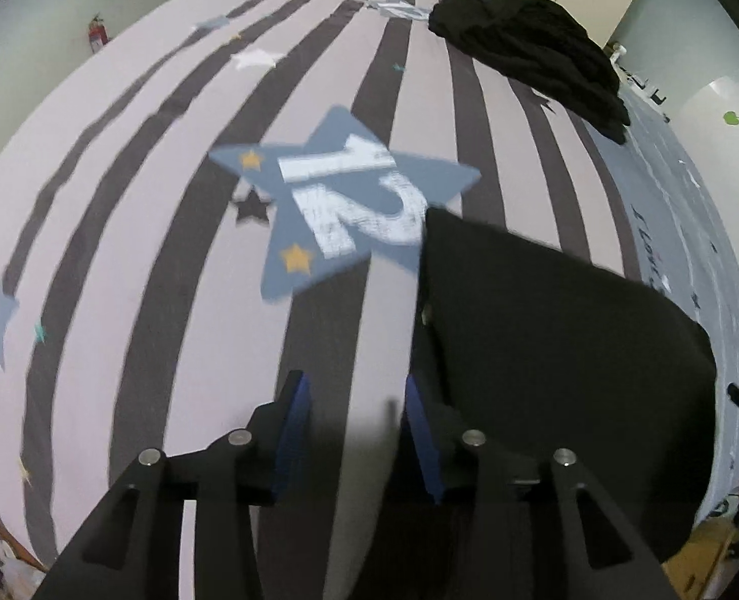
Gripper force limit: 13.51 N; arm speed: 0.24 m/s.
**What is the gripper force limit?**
The gripper force limit is 13.51 N.

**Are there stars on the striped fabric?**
Yes, there are stars printed on it.

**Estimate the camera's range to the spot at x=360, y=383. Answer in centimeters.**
13.3 cm

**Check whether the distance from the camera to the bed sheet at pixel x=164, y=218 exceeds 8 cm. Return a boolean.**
True

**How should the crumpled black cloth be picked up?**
Pinch a raised fold and lift slowly.

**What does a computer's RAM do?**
Temporarily holds data in use.

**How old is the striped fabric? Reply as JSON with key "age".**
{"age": "can't tell from the photo"}

